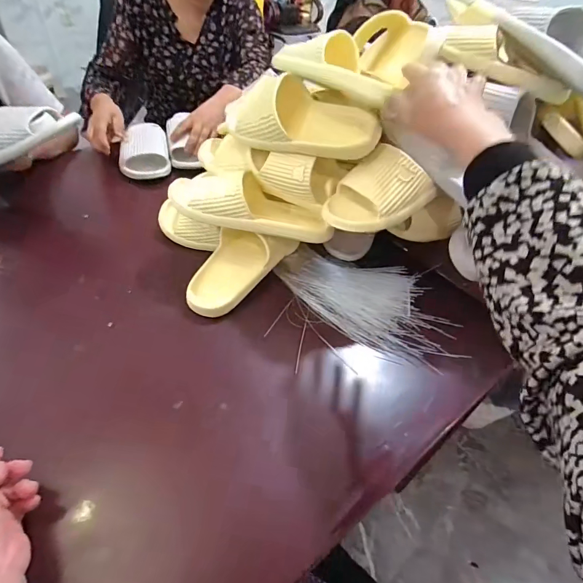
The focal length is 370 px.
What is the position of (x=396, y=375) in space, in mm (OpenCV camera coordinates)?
(149, 120, 529)

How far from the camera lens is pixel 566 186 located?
0.281 metres

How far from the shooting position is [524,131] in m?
0.593

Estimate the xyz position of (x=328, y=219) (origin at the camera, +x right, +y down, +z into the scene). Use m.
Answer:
(0.056, -0.109, 0.563)

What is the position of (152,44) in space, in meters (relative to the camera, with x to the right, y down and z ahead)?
(-0.401, -0.715, 1.075)

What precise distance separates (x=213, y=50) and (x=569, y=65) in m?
0.957

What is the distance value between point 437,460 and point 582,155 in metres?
0.929

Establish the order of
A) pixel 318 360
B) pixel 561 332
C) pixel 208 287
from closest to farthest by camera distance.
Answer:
pixel 561 332 < pixel 318 360 < pixel 208 287

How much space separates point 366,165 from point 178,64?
88.8 cm

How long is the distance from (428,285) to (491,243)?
347 millimetres

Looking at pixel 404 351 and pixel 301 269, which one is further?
pixel 301 269

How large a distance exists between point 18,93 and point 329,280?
0.861 m

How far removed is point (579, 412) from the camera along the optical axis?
0.206 m

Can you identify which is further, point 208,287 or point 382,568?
point 382,568

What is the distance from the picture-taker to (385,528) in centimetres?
108.5

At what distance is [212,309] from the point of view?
0.585 metres

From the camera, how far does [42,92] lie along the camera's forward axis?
0.916 metres

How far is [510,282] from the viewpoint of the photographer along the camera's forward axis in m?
0.281

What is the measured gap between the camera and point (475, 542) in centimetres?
110.9

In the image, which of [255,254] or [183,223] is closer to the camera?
[255,254]

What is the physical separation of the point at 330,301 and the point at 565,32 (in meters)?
0.503

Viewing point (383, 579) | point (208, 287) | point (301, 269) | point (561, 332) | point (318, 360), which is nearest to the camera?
point (561, 332)

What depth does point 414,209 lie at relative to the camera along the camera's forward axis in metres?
0.550
